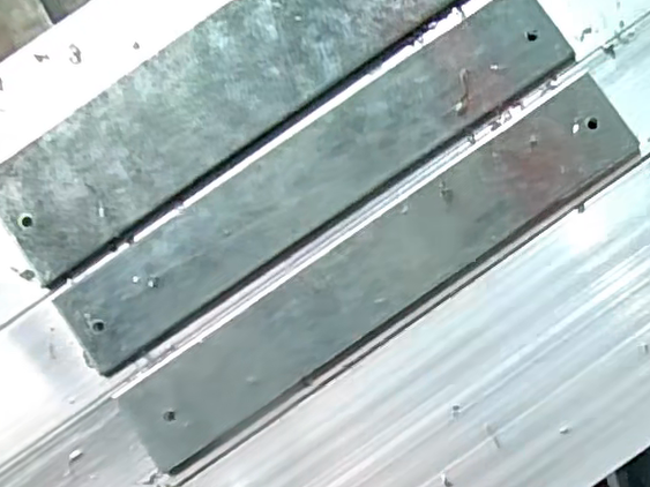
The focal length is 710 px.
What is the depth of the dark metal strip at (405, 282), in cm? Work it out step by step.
Endpoints: (138, 440), (615, 111)
Actual size ~ 25.0 cm
Size in pixels = sqrt((615 - 138)**2 + (440 - 111)**2) = 579 px
Depth = focal length * actual size / size in pixels = 710 * 25.0 / 579 = 30.7 cm
